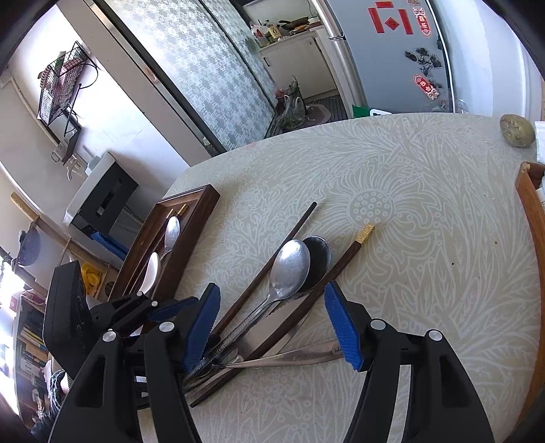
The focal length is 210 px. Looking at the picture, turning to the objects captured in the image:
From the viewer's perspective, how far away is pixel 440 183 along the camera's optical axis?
6.20 inches

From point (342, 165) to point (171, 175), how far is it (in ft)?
2.592

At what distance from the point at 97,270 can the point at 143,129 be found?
0.902 metres

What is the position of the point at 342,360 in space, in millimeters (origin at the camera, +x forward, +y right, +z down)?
(123, 51, 94)

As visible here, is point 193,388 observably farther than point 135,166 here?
No

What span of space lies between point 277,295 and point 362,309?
0.309 ft

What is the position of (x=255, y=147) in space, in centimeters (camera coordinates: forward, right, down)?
(38.0, -3.1, -15.9)

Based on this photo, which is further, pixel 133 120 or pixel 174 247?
pixel 133 120

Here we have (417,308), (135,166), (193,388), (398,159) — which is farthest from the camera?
(135,166)

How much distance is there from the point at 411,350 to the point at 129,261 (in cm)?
42.9

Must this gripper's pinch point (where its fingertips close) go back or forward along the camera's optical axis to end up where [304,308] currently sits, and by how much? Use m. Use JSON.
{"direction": "forward", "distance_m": 0.030}

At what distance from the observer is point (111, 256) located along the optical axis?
3.377ft

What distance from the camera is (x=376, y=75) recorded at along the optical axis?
503 millimetres

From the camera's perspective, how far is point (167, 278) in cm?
24.1

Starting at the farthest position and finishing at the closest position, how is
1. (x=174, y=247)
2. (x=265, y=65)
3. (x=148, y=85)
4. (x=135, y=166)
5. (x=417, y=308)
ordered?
(x=265, y=65) > (x=135, y=166) > (x=148, y=85) > (x=174, y=247) > (x=417, y=308)

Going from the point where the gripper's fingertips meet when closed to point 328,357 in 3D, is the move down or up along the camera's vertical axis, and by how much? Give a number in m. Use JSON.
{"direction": "down", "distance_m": 0.058}

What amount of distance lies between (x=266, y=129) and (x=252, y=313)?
151.2 cm

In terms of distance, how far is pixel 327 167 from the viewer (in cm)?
25.0

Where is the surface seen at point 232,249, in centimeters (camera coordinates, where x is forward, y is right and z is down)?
(24.5, -4.7, 2.3)

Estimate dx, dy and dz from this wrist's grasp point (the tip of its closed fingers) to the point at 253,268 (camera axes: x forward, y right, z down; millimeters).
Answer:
(84, -20, 3)

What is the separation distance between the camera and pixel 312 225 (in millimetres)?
208

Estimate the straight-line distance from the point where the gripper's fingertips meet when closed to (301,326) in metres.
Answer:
0.053

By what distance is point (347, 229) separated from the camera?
0.611 ft

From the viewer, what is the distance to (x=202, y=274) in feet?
0.800

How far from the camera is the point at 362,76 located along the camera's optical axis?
52.2 centimetres

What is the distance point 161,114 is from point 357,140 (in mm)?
716

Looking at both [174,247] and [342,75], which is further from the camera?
[342,75]
